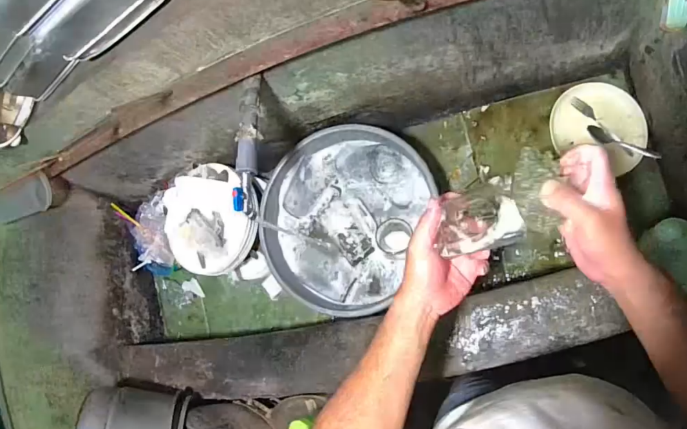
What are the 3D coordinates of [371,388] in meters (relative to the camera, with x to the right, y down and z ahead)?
(0.022, 0.186, 0.432)

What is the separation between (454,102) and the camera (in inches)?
33.85

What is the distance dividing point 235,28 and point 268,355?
0.58 m

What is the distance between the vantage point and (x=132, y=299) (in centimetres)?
104.2

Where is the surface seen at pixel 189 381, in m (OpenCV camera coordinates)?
(-0.360, 0.372, 0.864)

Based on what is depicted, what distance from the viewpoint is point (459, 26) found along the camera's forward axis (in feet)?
1.94

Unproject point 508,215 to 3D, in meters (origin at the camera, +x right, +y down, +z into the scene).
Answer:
(0.155, 0.002, 0.383)

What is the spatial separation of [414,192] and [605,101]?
1.516 feet

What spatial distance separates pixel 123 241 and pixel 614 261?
1125mm

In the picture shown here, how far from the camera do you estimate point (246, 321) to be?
3.441ft

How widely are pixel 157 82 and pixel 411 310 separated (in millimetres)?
505

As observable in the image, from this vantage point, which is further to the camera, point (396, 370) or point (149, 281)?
point (149, 281)

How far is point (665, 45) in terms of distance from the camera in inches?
20.37

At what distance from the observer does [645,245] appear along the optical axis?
55.0cm

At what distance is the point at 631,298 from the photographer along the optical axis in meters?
0.32

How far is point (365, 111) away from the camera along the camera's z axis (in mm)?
831

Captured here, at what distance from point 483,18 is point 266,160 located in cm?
52.5

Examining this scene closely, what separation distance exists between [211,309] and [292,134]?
1.786 feet

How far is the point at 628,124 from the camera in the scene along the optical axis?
2.416 ft
